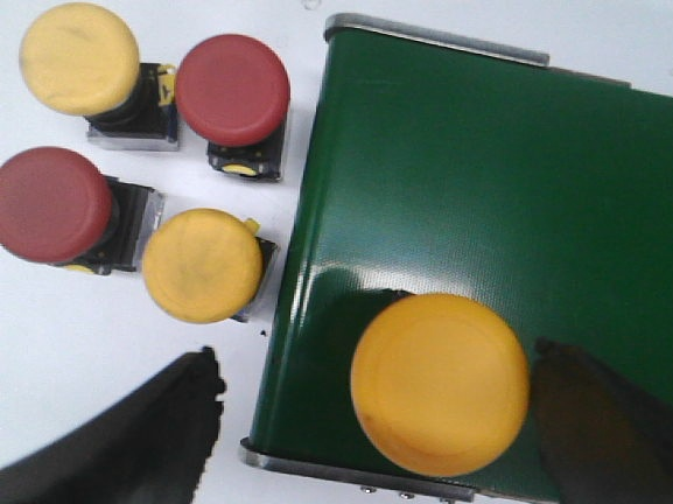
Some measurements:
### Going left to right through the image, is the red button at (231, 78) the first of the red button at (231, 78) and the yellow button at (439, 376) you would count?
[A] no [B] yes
[B] yes

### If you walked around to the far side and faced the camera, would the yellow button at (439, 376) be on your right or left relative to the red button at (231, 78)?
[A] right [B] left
[B] left

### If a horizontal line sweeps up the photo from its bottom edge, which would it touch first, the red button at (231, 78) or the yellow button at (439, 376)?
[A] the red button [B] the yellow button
[B] the yellow button

